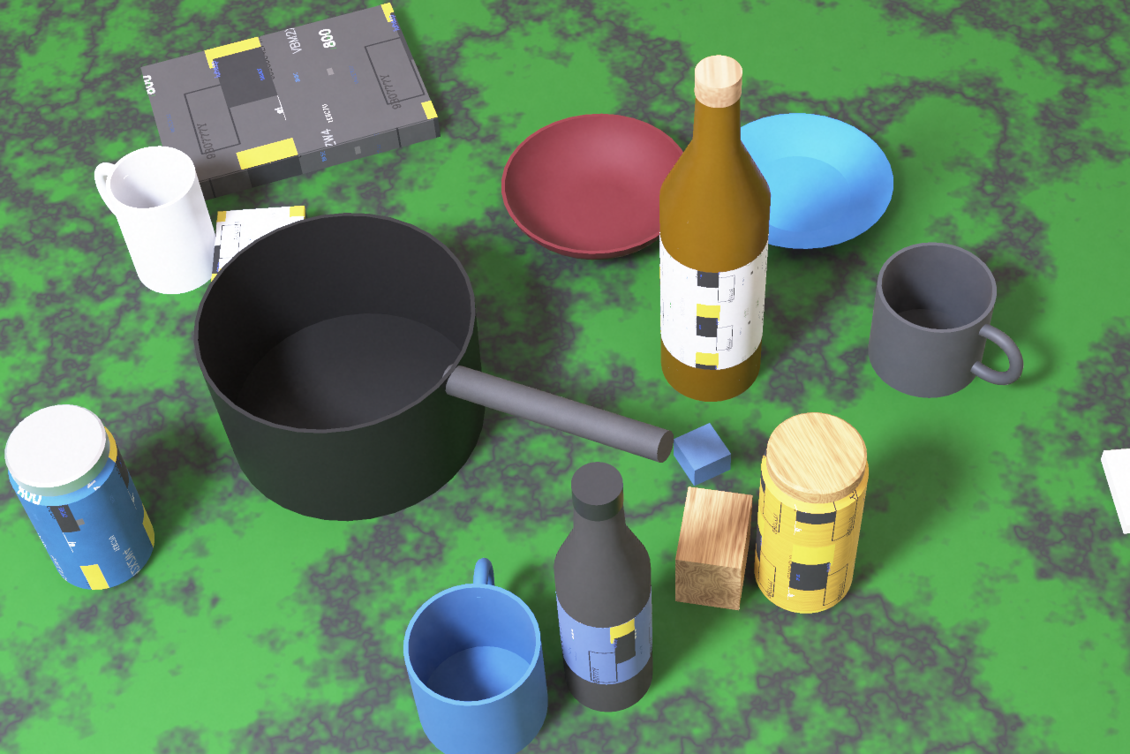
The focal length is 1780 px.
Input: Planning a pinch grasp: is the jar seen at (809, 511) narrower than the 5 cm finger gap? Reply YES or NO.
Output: NO
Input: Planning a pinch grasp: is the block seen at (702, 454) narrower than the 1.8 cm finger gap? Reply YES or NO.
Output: NO
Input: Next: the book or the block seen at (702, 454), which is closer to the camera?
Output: the block
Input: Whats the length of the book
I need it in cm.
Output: about 23 cm
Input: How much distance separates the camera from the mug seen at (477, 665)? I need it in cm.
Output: about 121 cm
